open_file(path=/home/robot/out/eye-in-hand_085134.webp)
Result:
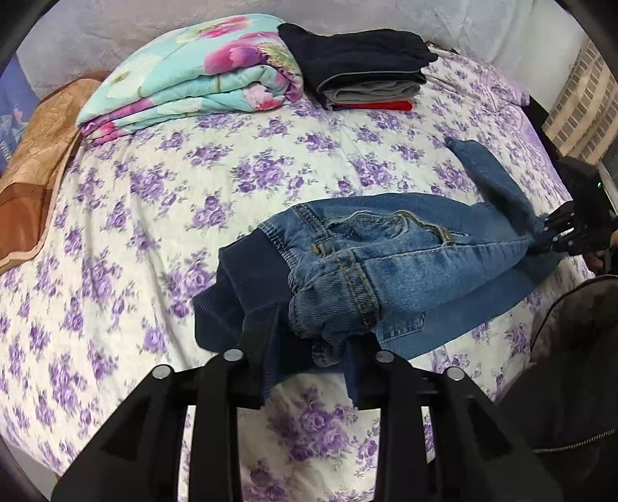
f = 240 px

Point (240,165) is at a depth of 28.3 cm.
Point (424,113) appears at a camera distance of 43.1 cm.
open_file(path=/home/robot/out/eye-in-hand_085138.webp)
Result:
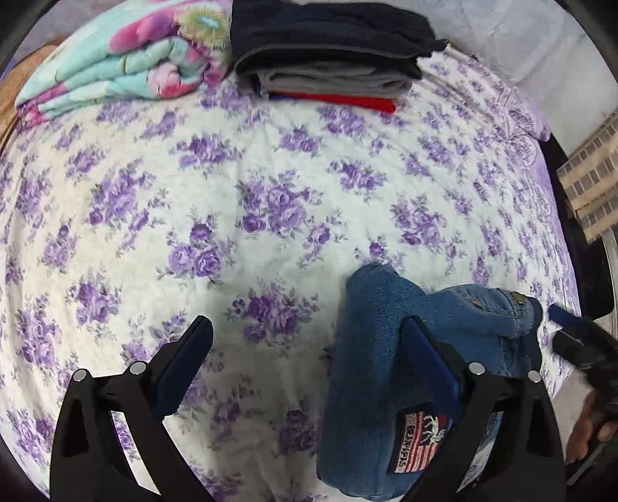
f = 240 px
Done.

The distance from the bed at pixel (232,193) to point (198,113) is 11.5 cm.
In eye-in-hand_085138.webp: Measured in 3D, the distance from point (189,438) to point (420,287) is 24.6 cm.
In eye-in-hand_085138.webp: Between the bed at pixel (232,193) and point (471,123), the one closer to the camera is the bed at pixel (232,193).
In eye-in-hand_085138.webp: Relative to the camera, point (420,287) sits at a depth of 22.1 cm.
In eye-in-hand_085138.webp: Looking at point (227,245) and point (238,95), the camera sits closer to point (227,245).
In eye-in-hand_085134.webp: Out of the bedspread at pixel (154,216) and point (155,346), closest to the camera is point (155,346).
